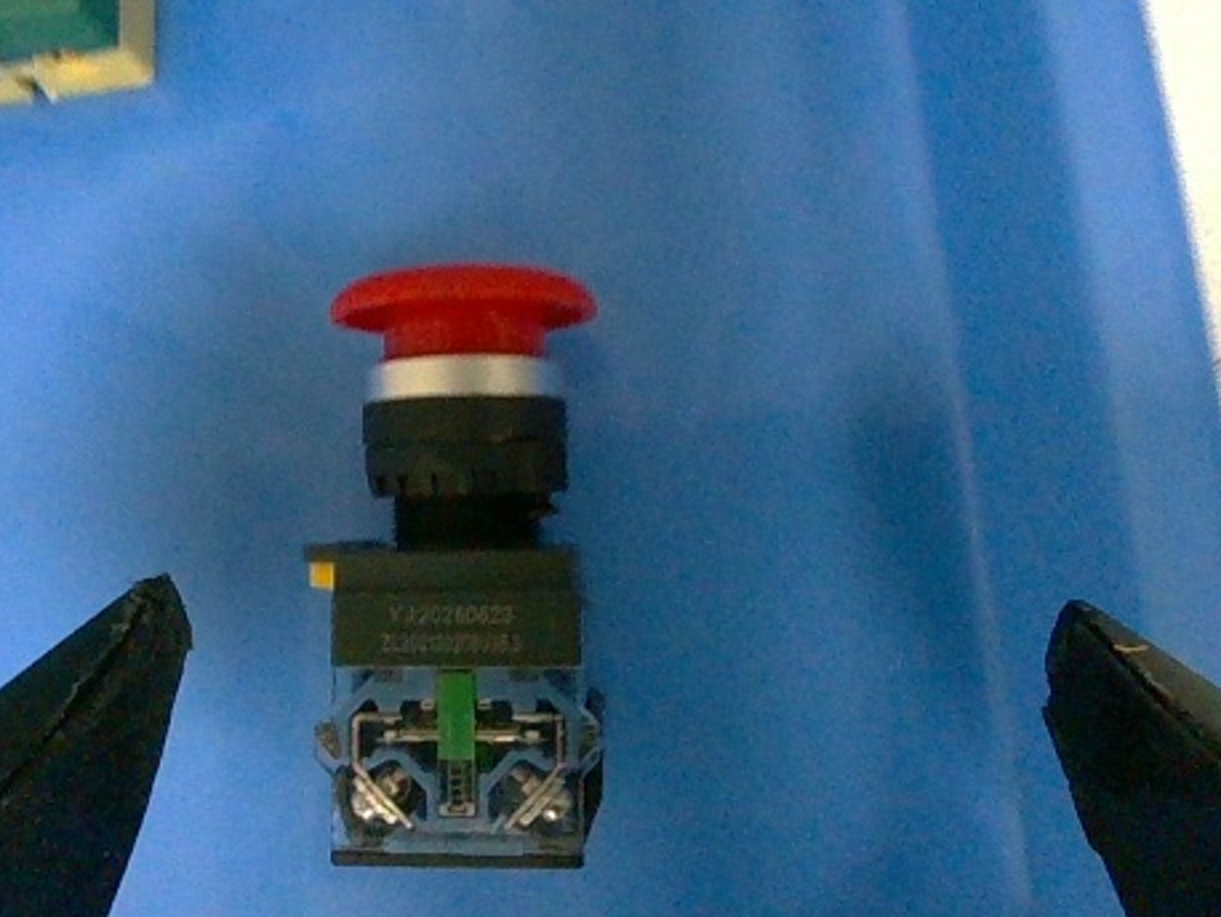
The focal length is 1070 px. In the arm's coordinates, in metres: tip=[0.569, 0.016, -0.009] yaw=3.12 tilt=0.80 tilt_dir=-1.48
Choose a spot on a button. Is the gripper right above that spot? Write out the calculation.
Button: at (457, 593)
Going straight down, the gripper lands at: (596, 608)
Gap right in the image ≈ -0.018 m
Gap up in the image ≈ 0.002 m
Image right, in the arm's axes = (cos(yaw), sin(yaw)) = (cos(3.12), sin(3.12)) = (-1.000, 0.022)
Image up, in the arm's axes = (-sin(yaw), cos(yaw)) = (-0.022, -1.000)
Move = gap right × image right + gap up × image up = -0.018 × (-1.000, 0.022) + 0.002 × (-0.022, -1.000) = (0.018, -0.002) m
Goal = tip + move = (0.569, 0.016) + (0.018, -0.002) = (0.587, 0.014) m
Distance to move = √(0.018² + (-0.002)²) = 0.018 m
Lined up (within 0.02 m)? 0.018 < 0.02, so yes
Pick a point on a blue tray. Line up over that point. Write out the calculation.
Blue tray: at (849, 379)
Going straight down, the gripper lands at: (596, 608)
Gap right in the image ≈ 0.039 m
Gap up in the image ≈ 0.037 m
Image right, in the arm's axes = (cos(yaw), sin(yaw)) = (cos(3.12), sin(3.12)) = (-1.000, 0.022)
Image up, in the arm's axes = (-sin(yaw), cos(yaw)) = (-0.022, -1.000)
Move = gap right × image right + gap up × image up = 0.039 × (-1.000, 0.022) + 0.037 × (-0.022, -1.000) = (-0.040, -0.036) m
Goal = tip + move = (0.569, 0.016) + (-0.040, -0.036) = (0.529, -0.020) m
Distance to move = √((-0.040)² + (-0.036)²) = 0.054 m
Lined up already (within 0.02 m)? 0.054 ≥ 0.02, so no
